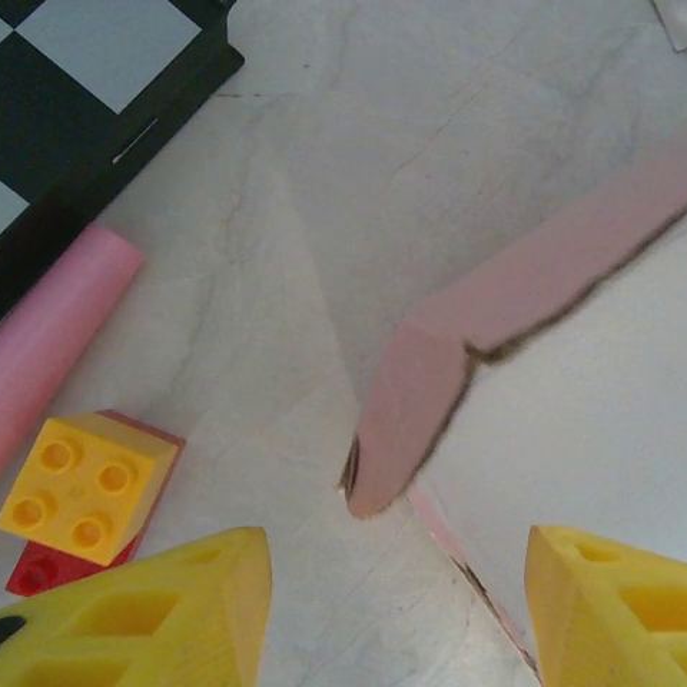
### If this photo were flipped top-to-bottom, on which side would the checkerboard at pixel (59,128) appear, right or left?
left

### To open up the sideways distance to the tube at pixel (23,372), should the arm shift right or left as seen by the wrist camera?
right

